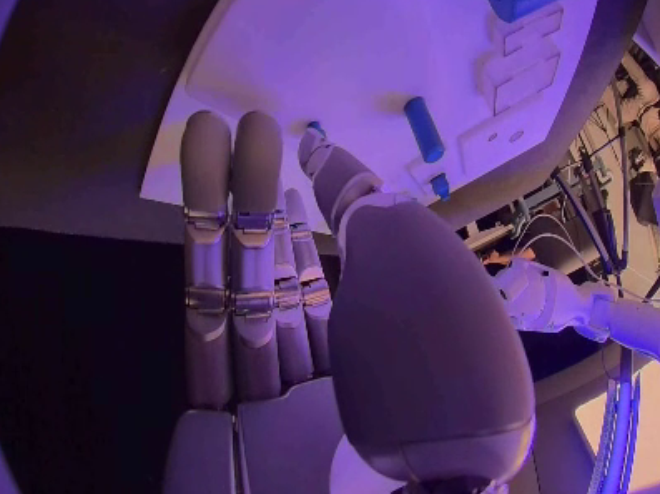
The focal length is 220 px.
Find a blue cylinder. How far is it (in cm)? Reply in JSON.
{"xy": [416, 112], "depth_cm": 14.3}
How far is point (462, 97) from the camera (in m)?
0.167
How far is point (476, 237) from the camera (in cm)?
158.2
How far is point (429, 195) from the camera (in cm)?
34.5
